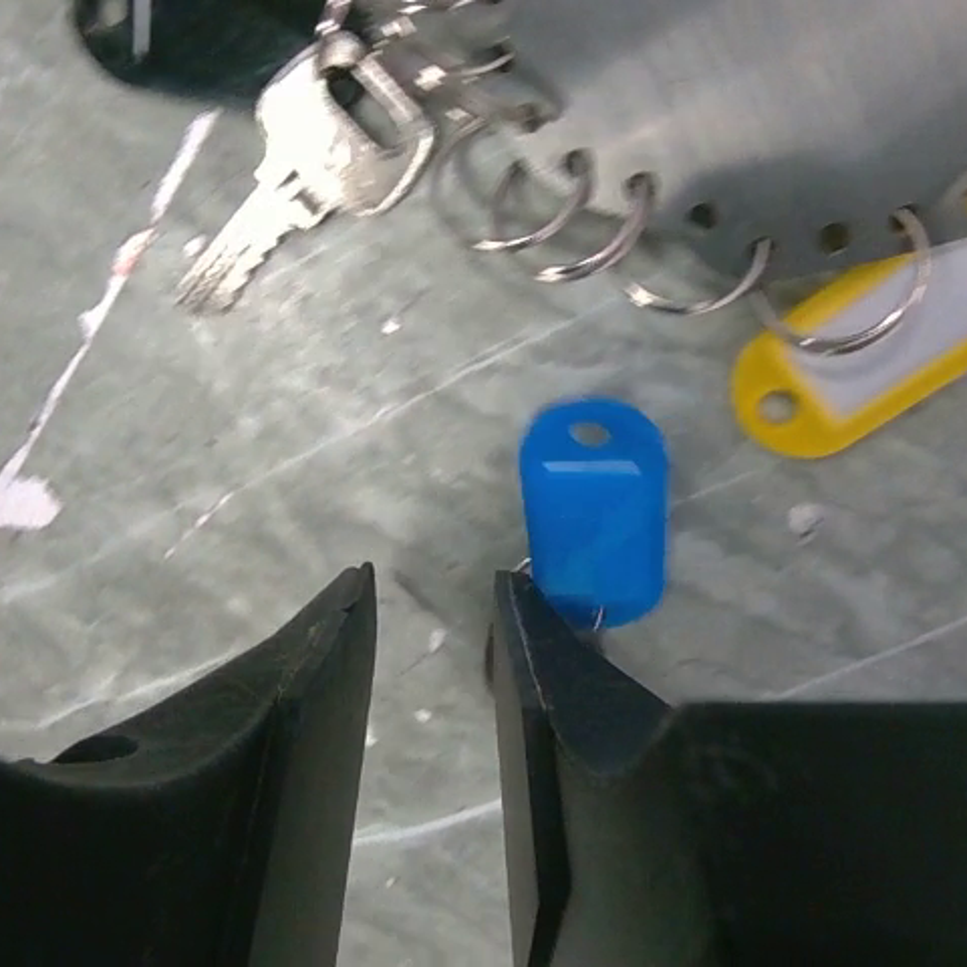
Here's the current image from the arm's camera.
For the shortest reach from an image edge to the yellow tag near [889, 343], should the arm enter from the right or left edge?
right
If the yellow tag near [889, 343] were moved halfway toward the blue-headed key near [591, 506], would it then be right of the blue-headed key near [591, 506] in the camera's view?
yes
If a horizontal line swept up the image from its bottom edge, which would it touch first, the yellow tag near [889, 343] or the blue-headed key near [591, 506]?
the blue-headed key
